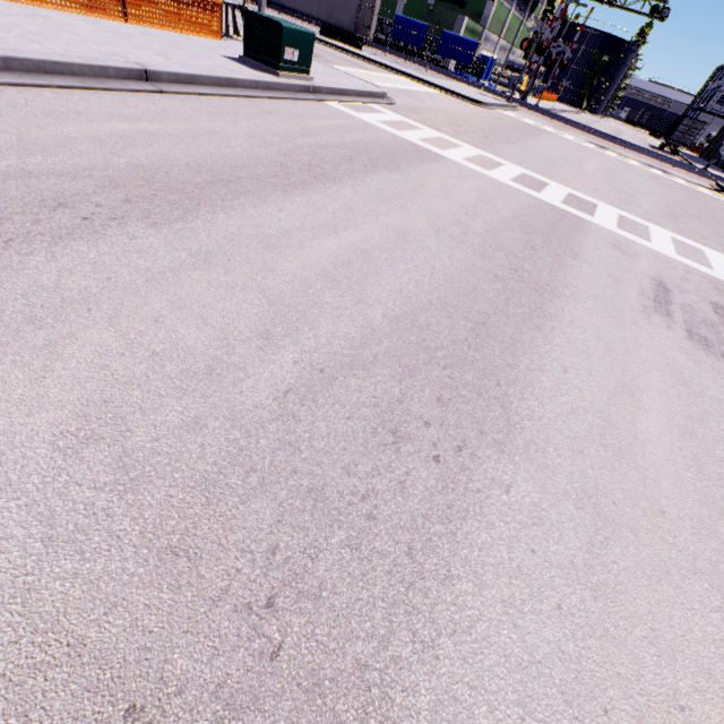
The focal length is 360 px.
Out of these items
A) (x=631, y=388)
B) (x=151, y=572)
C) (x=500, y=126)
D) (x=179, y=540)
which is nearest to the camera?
(x=151, y=572)

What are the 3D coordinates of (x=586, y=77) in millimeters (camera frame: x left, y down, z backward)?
(-46640, -59093, -75188)

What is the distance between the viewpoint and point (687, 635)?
2.02 meters

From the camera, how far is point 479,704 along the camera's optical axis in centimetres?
156

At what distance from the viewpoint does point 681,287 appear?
659 cm

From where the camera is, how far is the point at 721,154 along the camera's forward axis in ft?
103

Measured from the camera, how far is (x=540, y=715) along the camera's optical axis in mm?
1591

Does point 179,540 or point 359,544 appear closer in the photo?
point 179,540

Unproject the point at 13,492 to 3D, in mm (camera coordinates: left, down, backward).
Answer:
(1613, 604, -1673)

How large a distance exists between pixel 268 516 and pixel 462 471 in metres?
1.27

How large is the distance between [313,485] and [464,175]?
335 inches

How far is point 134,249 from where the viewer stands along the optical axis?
321 centimetres

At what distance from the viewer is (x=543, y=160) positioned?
1343cm

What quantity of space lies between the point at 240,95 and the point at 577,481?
9.81m

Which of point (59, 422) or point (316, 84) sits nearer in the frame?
point (59, 422)

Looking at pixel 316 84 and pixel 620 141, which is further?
pixel 620 141

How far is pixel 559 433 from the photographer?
2930mm

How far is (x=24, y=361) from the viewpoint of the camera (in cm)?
216

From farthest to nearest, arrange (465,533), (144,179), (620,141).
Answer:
1. (620,141)
2. (144,179)
3. (465,533)

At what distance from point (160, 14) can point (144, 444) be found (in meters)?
13.8

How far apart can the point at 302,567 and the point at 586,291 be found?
5.40 metres

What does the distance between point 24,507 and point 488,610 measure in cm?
227

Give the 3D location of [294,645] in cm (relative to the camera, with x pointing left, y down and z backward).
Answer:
(29, 121, -154)
